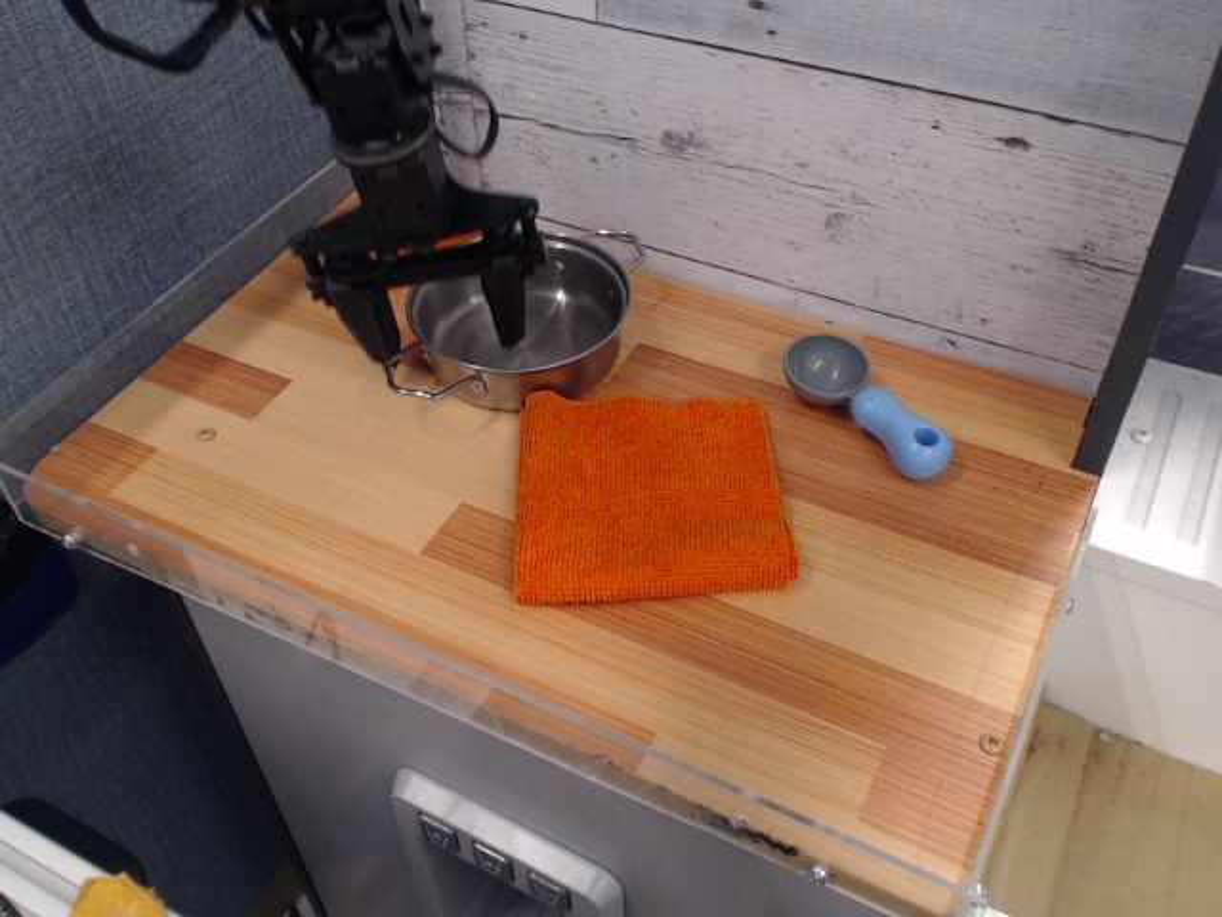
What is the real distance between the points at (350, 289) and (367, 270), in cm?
1.3
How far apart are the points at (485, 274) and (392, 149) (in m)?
0.068
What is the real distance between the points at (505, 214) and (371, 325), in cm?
7.7
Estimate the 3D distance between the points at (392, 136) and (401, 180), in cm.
2.0
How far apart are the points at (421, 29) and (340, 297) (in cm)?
11.6
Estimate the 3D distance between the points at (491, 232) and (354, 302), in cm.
6.4
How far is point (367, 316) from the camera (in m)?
0.489
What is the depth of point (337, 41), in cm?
41.7
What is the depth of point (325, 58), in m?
0.411
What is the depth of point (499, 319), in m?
0.497
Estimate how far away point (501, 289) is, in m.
0.483
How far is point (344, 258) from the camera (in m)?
0.481
